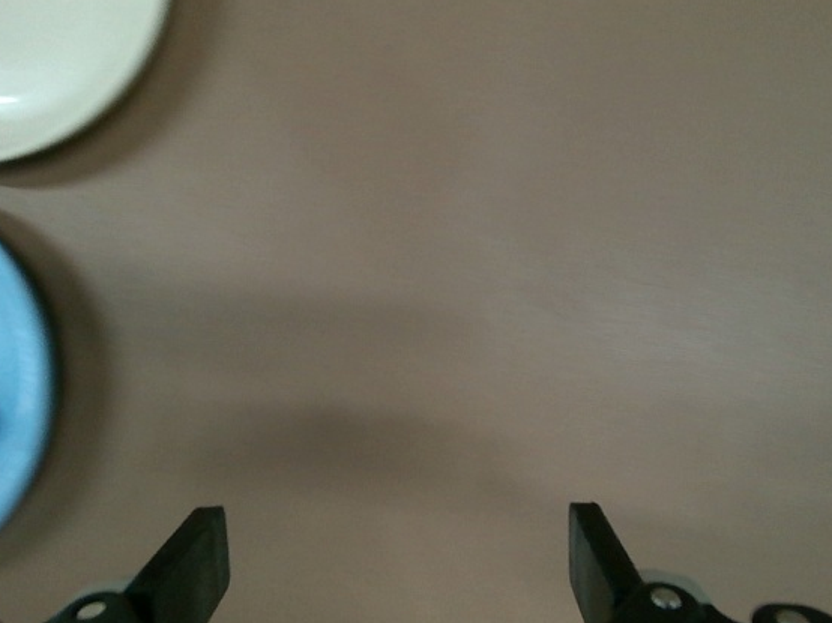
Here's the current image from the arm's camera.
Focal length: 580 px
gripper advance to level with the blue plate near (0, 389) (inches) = 5
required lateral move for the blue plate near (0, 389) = left
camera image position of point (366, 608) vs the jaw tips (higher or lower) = lower
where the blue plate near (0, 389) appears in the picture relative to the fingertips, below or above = above
